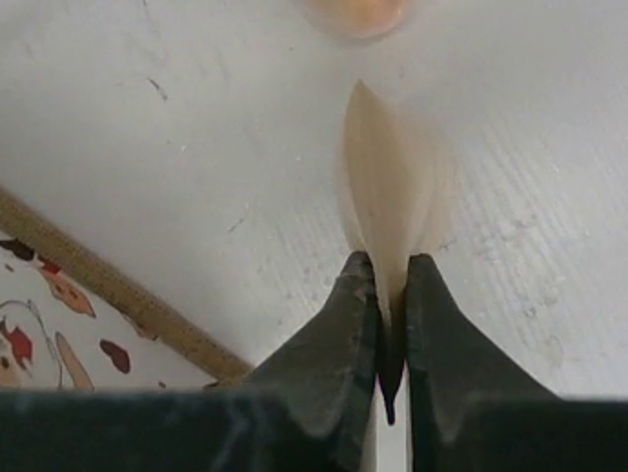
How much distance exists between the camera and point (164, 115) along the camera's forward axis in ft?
1.034

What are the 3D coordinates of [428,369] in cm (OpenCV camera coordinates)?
(1.4, 1.6, 8.8)

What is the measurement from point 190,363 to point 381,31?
0.161 metres

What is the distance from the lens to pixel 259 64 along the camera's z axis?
1.009 feet

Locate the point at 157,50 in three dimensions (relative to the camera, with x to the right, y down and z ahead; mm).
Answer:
(-68, -81, 314)

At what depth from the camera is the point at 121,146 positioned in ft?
1.047

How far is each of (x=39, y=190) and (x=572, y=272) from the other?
0.235m

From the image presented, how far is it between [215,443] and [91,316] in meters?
0.255

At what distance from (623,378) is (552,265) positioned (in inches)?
2.25

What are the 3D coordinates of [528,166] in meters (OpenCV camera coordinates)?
(0.092, -0.029, 0.293)

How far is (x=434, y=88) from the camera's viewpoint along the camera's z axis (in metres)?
0.297

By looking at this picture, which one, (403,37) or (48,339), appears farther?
(403,37)

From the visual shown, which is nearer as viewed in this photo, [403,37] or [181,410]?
[181,410]

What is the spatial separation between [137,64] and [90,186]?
0.057m

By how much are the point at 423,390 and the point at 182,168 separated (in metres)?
0.249

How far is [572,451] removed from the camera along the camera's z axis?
32mm

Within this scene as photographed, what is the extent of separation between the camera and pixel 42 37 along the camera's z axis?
12.64 inches

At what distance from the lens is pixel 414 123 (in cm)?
29.9

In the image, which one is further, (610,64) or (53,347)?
(610,64)

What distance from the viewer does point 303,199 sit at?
0.309 metres

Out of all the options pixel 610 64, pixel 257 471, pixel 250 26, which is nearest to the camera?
pixel 257 471

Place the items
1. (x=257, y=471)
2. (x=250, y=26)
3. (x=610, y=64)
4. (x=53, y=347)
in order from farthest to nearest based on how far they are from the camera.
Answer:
(x=250, y=26) → (x=610, y=64) → (x=53, y=347) → (x=257, y=471)

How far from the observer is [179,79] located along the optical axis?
313mm
